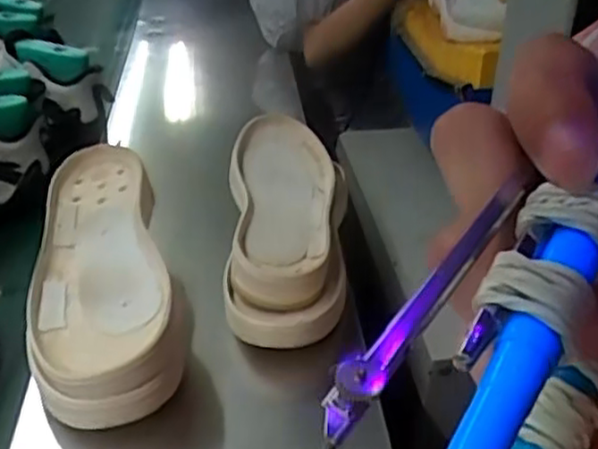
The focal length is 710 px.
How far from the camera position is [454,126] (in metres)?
0.148

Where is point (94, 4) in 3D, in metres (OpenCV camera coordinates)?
(-0.324, -0.350, 1.159)

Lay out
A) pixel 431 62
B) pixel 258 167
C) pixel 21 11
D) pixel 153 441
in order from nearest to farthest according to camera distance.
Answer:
pixel 153 441, pixel 258 167, pixel 431 62, pixel 21 11

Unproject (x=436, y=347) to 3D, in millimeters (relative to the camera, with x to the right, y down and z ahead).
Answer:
(114, 102, 582)

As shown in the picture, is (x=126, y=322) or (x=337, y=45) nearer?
(x=126, y=322)

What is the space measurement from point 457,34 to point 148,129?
2.681 ft

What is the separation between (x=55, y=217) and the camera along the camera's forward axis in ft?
1.830

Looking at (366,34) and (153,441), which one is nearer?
(153,441)

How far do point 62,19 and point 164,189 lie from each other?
0.466 m

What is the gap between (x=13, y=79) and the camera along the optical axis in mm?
708

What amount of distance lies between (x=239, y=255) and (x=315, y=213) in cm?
10.0

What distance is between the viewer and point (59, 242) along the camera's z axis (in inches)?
21.37

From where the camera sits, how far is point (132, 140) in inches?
54.37

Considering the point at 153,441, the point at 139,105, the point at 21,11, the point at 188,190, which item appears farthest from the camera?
the point at 188,190

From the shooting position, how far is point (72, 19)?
46.69 inches

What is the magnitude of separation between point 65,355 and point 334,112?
2.627ft

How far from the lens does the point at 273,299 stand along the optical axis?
1.658 feet

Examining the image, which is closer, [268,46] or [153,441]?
[153,441]

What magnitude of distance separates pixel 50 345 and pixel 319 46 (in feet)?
2.156

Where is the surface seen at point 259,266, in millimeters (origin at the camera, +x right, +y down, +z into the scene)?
(-28, 30, 512)

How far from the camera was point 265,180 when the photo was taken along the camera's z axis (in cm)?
60.6

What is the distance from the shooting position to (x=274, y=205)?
23.07 inches

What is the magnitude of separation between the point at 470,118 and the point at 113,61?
100.9 cm
